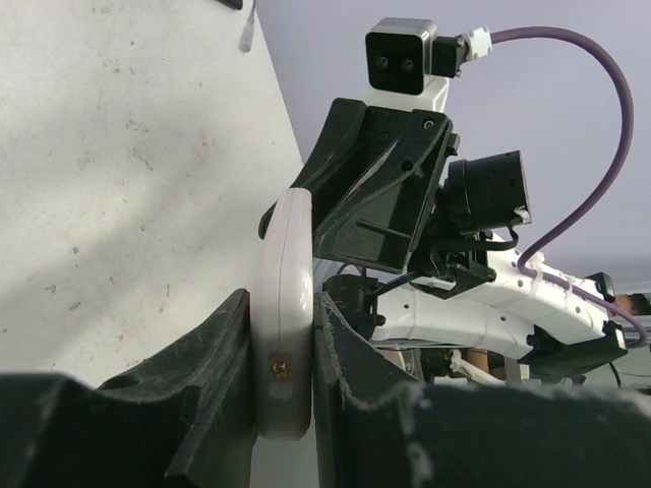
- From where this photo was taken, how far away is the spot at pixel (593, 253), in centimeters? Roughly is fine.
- 83 cm
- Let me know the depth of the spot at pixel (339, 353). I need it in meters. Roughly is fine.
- 0.09 m
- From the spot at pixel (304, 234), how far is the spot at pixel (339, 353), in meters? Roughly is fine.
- 0.06 m
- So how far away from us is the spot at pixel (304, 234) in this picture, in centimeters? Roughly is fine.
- 14 cm
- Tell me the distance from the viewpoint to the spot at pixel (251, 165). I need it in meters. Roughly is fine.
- 0.61 m
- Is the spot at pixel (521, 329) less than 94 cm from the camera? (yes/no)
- Yes
